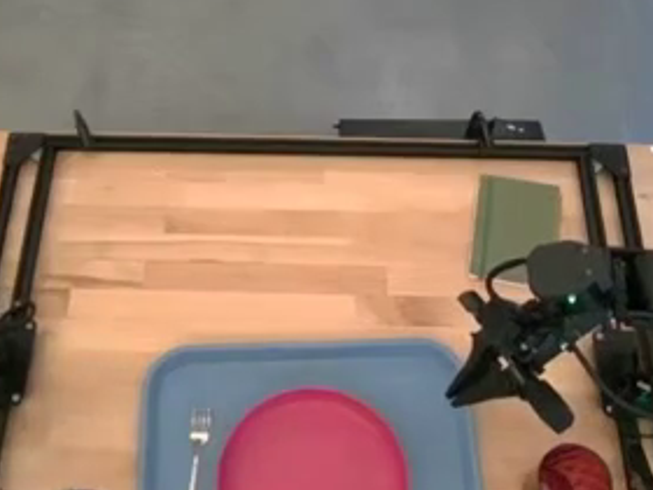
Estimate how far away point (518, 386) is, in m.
0.794
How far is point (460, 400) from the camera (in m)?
0.827
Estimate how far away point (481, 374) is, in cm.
85.0
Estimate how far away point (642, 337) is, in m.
0.943
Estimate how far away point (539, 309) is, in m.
0.800
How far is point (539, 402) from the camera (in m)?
0.748
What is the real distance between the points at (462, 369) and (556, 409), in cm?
12.3
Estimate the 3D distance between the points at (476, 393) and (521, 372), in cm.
5.6
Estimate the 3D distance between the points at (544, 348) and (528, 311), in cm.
4.3
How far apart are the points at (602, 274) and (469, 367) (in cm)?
18.6
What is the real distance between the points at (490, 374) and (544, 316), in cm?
8.5
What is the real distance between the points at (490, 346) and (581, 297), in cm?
13.3
